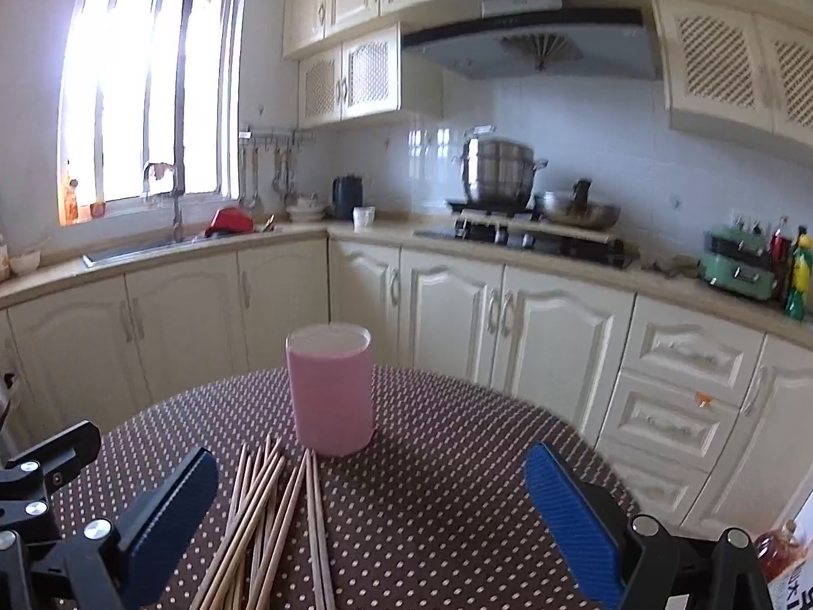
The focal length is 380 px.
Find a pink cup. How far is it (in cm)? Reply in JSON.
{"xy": [329, 361], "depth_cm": 34.4}
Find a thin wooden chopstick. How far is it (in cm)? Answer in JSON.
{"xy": [319, 510], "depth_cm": 30.6}
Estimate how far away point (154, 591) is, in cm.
6.3
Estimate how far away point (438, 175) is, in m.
1.817
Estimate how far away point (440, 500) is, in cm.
32.2
